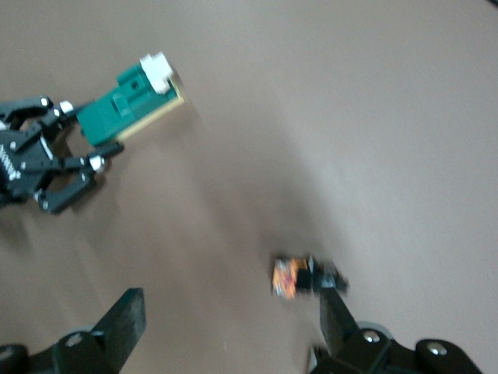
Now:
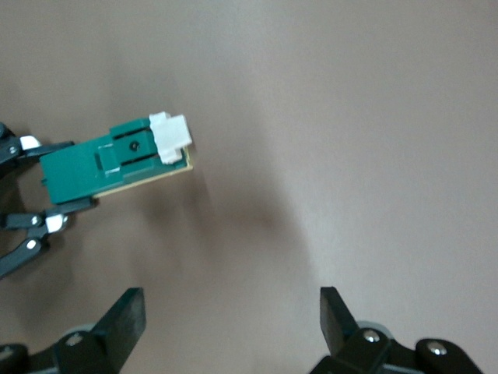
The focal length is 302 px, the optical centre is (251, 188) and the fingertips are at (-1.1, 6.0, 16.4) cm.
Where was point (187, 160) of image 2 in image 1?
[176, 92]
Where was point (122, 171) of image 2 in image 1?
[130, 105]
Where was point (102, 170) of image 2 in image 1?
[118, 112]
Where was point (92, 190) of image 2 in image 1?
[115, 128]
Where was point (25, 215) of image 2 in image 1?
[75, 157]
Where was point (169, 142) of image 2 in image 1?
[157, 75]
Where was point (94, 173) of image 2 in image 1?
[114, 116]
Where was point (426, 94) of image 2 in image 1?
out of view
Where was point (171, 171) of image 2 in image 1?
[167, 104]
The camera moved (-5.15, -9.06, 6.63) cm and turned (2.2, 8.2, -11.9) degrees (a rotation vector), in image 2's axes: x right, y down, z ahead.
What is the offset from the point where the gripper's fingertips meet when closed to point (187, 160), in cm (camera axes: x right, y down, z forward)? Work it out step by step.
In image 1: (176, 92)
Lens distortion: small
With the camera's turn undone = (176, 92) rotated by (-2.2, -8.2, 11.9) degrees = (151, 83)
Parallax in y = 83 - 160 = -77 px
Pixels from centre = 83 - 188 = -105 px
Depth = (focal length · move down - pixels from centre · move ahead) / parallax = (302 · (-9.06) - (-105) · 6.63) / (-77) = (-2736.12 - (-696.15)) / (-77) = -2039.97 / (-77) = 26.5 cm
Right of the camera = (x - centre x) · depth / focal length = (187 - 251) · 26.5 / 302 = -5.6 cm
Down from the camera = (y - centre y) · depth / focal length = (160 - 188) · 26.5 / 302 = -2.5 cm
From the fingertips = (right, down, depth) - fingertips = (-5.6, -2.5, 26.5) - (-1.1, 6.0, 16.4) = (-4.5, -8.5, 10.1) cm
Between the fingers? no
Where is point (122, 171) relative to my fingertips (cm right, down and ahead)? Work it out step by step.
In image 1: (130, 105)
Lens distortion: small
With the camera's turn undone = (130, 105) rotated by (-2.2, -8.2, 11.9) degrees = (99, 83)
Parallax in y = 83 - 171 = -88 px
Pixels from centre = 83 - 188 = -105 px
Depth = (focal length · move down - pixels from centre · move ahead) / parallax = (302 · (-9.06) - (-105) · 6.63) / (-88) = (-2736.12 - (-696.15)) / (-88) = -2039.97 / (-88) = 23.2 cm
Right of the camera = (x - centre x) · depth / focal length = (122 - 251) · 23.2 / 302 = -9.9 cm
Down from the camera = (y - centre y) · depth / focal length = (171 - 188) · 23.2 / 302 = -1.3 cm
From the fingertips = (right, down, depth) - fingertips = (-9.9, -1.3, 23.2) - (-1.1, 6.0, 16.4) = (-8.8, -7.3, 6.8) cm
Between the fingers? no
